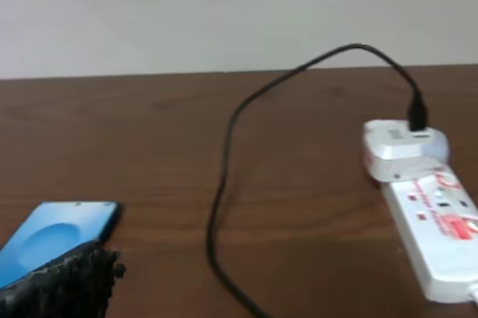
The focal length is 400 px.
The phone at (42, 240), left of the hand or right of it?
left
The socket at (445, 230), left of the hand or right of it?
right
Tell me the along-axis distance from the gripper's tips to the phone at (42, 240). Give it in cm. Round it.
18 centimeters
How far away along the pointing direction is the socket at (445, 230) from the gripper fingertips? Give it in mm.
166 millimeters
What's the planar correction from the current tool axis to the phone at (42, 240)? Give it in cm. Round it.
21 centimeters to the left; 14 centimeters down
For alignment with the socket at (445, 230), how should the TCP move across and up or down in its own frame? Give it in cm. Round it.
11 centimeters to the right; 12 centimeters down
